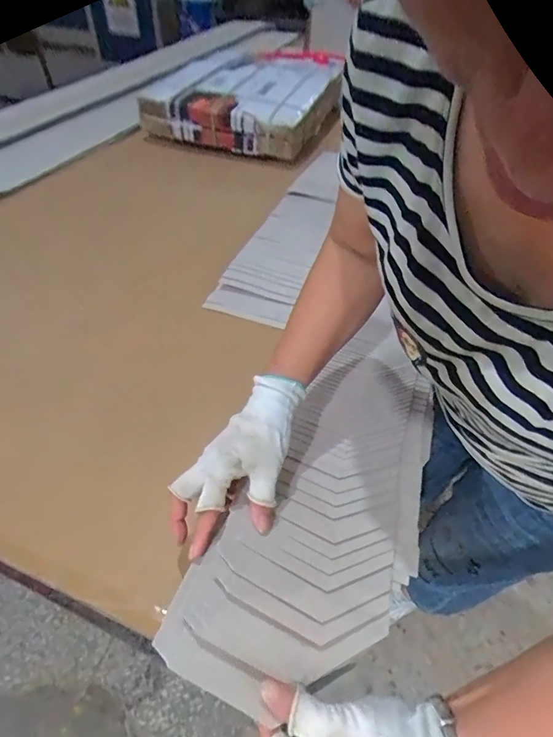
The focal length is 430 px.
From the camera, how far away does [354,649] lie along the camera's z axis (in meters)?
0.371

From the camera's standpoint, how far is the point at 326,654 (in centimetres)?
35.8

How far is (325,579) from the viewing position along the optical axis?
391 mm

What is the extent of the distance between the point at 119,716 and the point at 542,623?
0.969m

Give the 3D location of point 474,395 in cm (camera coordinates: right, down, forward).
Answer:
(13.3, 1.8, 28.9)

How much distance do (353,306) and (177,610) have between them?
313mm

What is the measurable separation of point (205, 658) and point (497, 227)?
14.26 inches

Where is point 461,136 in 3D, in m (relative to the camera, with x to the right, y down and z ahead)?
(0.105, -0.132, 0.244)

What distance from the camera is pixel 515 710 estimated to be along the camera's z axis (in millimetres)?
286

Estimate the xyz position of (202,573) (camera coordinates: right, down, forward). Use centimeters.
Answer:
(-6.2, 17.3, 36.3)

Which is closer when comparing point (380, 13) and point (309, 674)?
point (380, 13)

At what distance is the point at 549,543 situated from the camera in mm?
501

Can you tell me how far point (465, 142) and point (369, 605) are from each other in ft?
1.242

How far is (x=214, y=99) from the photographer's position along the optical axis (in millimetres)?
1078

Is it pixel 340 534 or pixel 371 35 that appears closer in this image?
pixel 371 35

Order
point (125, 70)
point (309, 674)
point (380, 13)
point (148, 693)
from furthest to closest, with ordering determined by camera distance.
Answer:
point (125, 70)
point (148, 693)
point (309, 674)
point (380, 13)

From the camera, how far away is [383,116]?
0.893 feet

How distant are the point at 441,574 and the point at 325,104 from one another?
3.773ft

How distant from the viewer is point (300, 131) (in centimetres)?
105.0

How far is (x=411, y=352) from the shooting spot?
350 mm

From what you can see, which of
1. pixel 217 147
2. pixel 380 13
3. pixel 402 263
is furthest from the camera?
pixel 217 147

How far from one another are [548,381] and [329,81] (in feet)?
4.003

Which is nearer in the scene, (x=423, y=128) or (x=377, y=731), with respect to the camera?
(x=423, y=128)
